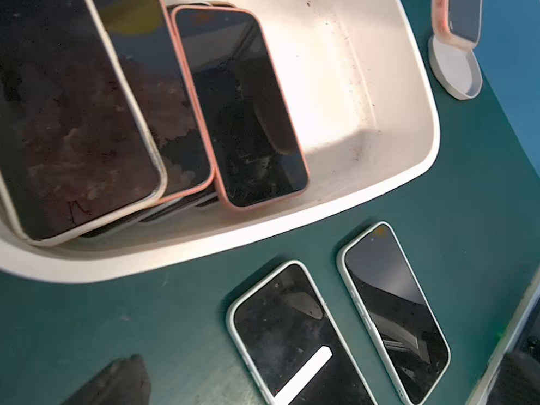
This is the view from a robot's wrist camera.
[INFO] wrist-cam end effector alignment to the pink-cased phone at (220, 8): 8.1 centimeters left; 5.3 centimeters up.
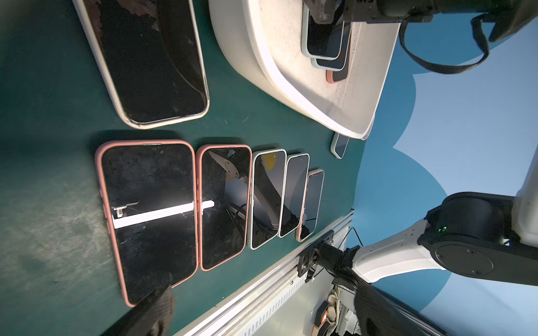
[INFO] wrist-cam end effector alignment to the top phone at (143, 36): 8.7 centimeters left; 11.4 centimeters up.
